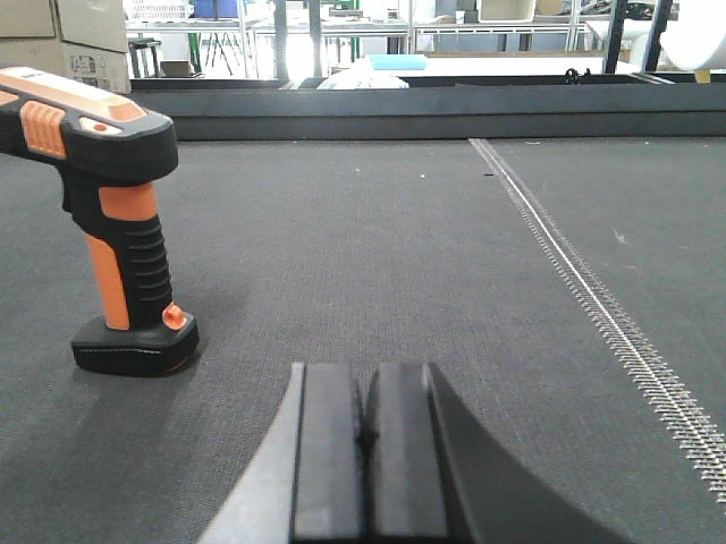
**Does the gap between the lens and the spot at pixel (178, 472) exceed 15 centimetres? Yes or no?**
Yes

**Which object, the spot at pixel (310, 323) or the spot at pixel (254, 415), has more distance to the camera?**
spot at pixel (310, 323)

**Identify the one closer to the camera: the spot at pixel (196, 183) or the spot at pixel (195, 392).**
spot at pixel (195, 392)

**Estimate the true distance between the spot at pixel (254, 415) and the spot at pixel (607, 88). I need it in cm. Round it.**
79

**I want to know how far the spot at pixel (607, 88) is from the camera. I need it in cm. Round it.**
88

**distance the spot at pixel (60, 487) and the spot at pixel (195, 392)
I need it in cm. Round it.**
9

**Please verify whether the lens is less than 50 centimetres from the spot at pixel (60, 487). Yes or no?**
Yes

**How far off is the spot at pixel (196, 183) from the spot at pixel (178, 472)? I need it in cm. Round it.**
50

